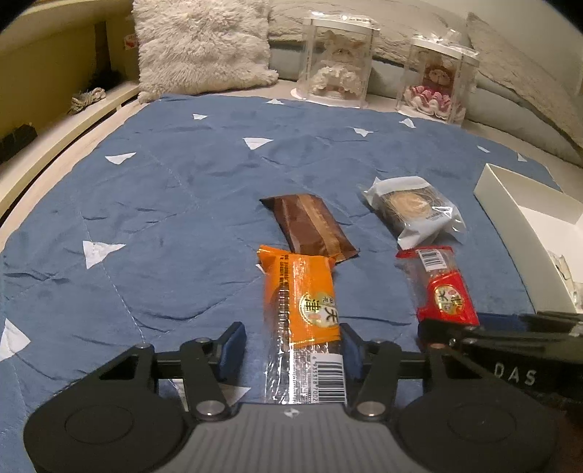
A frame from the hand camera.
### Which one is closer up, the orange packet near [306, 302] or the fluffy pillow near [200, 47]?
That's the orange packet.

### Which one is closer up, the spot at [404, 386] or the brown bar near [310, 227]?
That's the spot at [404, 386].

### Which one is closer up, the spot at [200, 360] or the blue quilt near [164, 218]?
That's the spot at [200, 360].

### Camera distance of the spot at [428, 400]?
Estimated at 58 millimeters.

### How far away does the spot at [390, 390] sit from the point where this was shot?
It's 68 millimeters away.

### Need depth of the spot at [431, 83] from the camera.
It's about 514 millimeters away.

